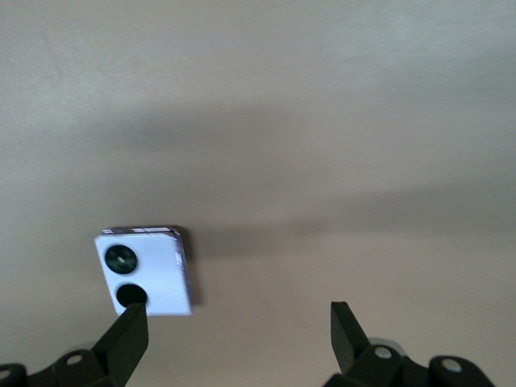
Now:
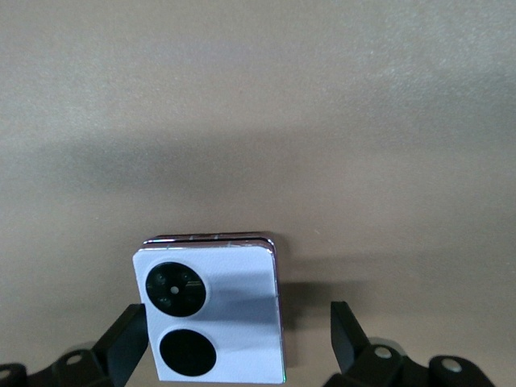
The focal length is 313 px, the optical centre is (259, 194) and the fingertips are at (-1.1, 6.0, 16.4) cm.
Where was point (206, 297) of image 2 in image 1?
[138, 264]
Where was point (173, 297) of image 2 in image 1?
[120, 264]
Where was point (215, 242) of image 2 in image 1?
[143, 232]
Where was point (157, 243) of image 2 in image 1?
[110, 233]
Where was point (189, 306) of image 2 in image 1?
[128, 269]
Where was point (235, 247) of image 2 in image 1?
[153, 236]
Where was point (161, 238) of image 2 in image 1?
[113, 229]
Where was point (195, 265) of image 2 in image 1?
[131, 246]
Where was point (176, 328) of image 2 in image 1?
[122, 282]
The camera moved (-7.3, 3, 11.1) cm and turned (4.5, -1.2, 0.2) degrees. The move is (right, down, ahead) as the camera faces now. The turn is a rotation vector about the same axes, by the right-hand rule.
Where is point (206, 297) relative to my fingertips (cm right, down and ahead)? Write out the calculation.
In image 1: (138, 264)
Lens distortion: small
Corrected for the turn = (138, 264) rotated by (-4.5, 1.2, -0.2) degrees = (143, 290)
Parallax in x = 143 - 206 = -63 px
Pixels from centre = 143 - 259 = -116 px
Depth = (focal length * move right - pixels from centre * move ahead) / parallax = (313 * (-7.3) - (-116) * 11.1) / (-63) = (-2284.9 - (-1287.6)) / (-63) = -997.3 / (-63) = 15.8 cm
Right of the camera = (x - centre x) * depth / focal length = (206 - 259) * 15.8 / 313 = -2.7 cm
Down from the camera = (y - centre y) * depth / focal length = (297 - 194) * 15.8 / 313 = 5.2 cm
From the fingertips = (right, down, depth) - fingertips = (-2.7, 5.2, 15.8) - (-1.1, 6.0, 16.4) = (-1.6, -0.8, -0.6) cm
Would closing now pinch that exact spot? yes
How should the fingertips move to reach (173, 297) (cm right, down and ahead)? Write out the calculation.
In image 1: (120, 264)
Lens distortion: small
Corrected for the turn = (120, 264) rotated by (-4.5, 1.2, -0.2) degrees = (125, 290)
Parallax in x = 125 - 173 = -48 px
Pixels from centre = 125 - 259 = -134 px
Depth = (focal length * move right - pixels from centre * move ahead) / parallax = (313 * (-7.3) - (-134) * 11.1) / (-48) = (-2284.9 - (-1487.4)) / (-48) = -797.5 / (-48) = 16.6 cm
Right of the camera = (x - centre x) * depth / focal length = (173 - 259) * 16.6 / 313 = -4.6 cm
Down from the camera = (y - centre y) * depth / focal length = (297 - 194) * 16.6 / 313 = 5.5 cm
From the fingertips = (right, down, depth) - fingertips = (-4.6, 5.5, 16.6) - (-1.1, 6.0, 16.4) = (-3.5, -0.5, 0.2) cm
Would closing now pinch that exact spot? maybe
